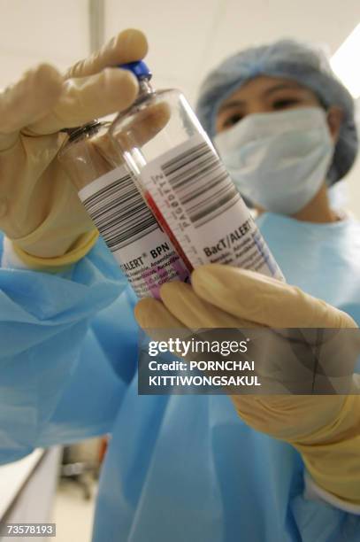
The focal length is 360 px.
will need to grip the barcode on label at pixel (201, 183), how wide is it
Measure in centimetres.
I'd put it at 2.6 cm.

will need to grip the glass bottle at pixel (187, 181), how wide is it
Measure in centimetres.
I'd put it at 4.2 cm.

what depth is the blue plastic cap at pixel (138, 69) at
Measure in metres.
It's roughly 0.180 m from the lens.

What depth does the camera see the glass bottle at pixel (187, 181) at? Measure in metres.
Around 0.175 m.

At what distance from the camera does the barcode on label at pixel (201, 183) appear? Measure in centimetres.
I'd say 17.7 cm.

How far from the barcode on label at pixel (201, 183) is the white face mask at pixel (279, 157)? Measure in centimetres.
Approximately 27.3 cm.

